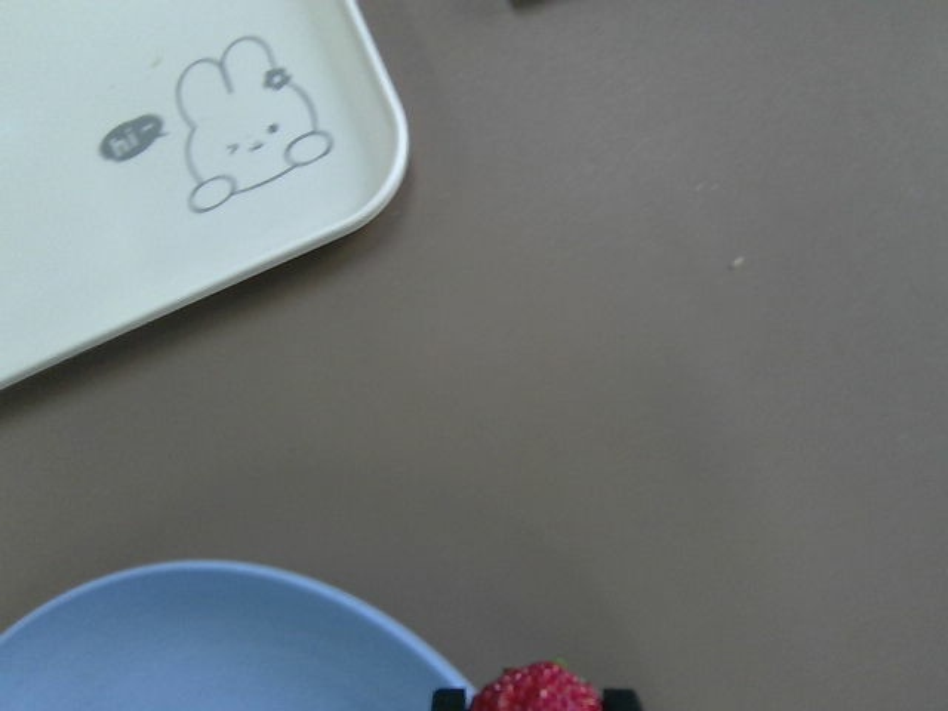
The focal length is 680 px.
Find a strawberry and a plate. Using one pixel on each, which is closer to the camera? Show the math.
Strawberry: pixel (535, 688), depth ≈ 14.4 cm
Plate: pixel (196, 636), depth ≈ 21.6 cm
Depths: 14.4 < 21.6
Closer to the camera: strawberry
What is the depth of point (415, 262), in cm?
24.3
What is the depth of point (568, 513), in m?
0.22
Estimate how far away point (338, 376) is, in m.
0.24
